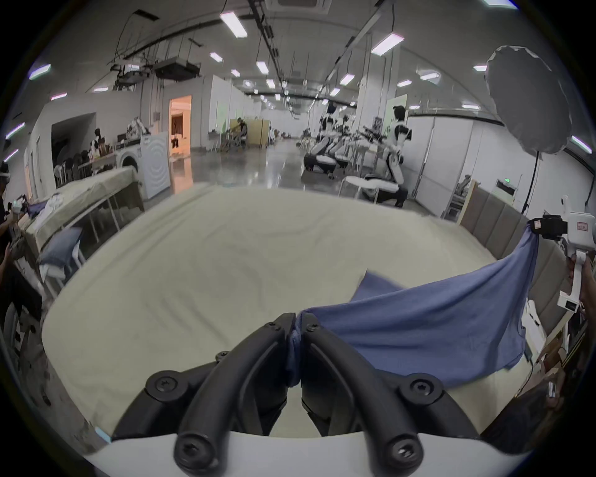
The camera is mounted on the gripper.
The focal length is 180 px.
[request] Is the spot at pixel x=150, y=206 located more distant from the camera compared to the spot at pixel x=265, y=313? (yes/no)
[reply] yes
[request] I'd like to know the distance between the spot at pixel x=265, y=313 and the spot at pixel x=298, y=205. I need it in millimeters. Just the number.
[reply] 567
[request] what is distance between the spot at pixel x=243, y=226 and the spot at pixel x=150, y=206
I need it in millimeters. Just the number.
[reply] 1946
[request] Estimate the distance from the camera to the spot at pixel x=224, y=260. I need it in millimeters. Just the number.
[reply] 435
